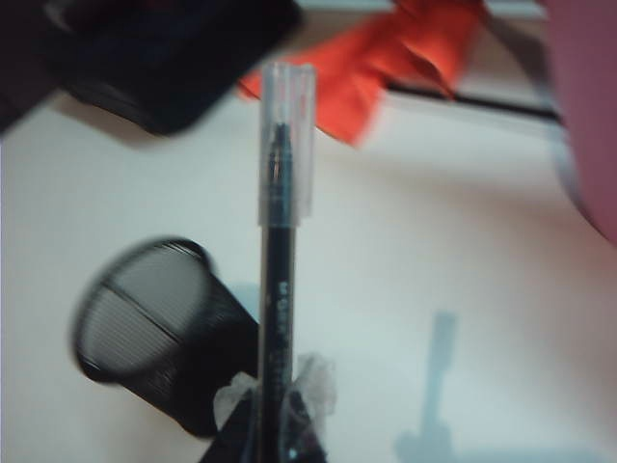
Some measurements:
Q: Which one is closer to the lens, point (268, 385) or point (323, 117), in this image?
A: Point (268, 385).
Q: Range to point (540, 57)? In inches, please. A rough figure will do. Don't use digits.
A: Sixteen inches.
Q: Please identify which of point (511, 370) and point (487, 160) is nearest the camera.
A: Point (511, 370).
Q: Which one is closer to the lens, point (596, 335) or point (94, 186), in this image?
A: Point (596, 335).
